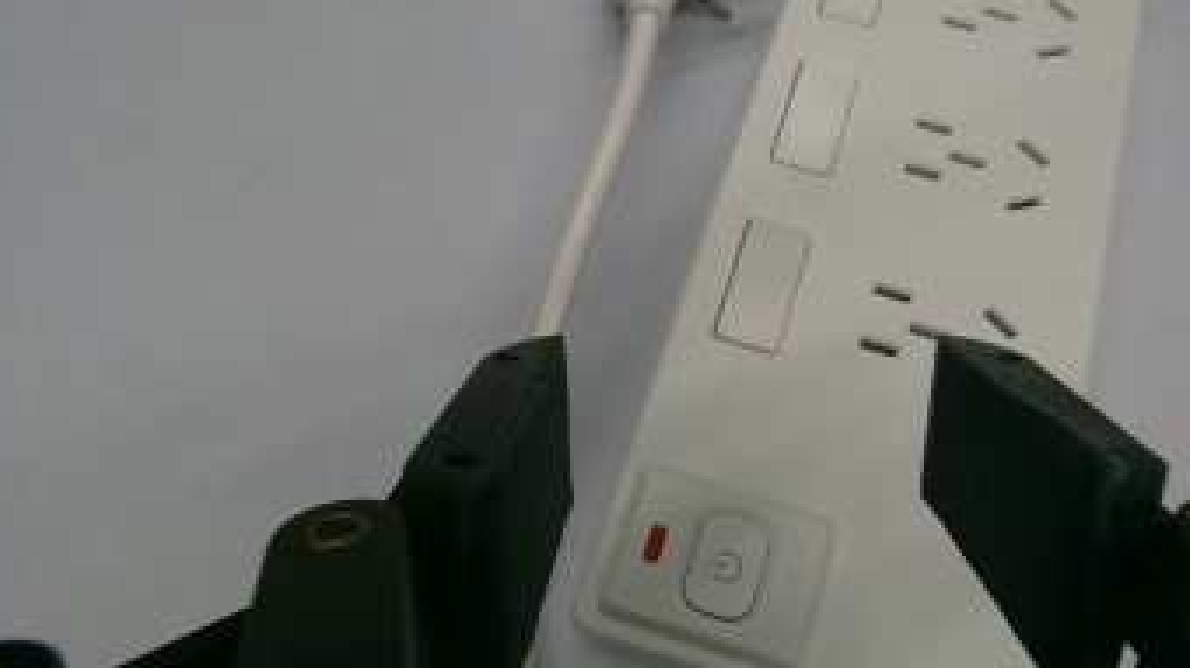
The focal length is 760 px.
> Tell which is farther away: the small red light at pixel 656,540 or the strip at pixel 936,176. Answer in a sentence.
That would be the strip.
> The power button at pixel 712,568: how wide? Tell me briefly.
13mm wide.
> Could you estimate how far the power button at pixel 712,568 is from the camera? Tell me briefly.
Roughly 138mm.
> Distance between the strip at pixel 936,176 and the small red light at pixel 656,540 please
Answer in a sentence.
It's about 102mm.
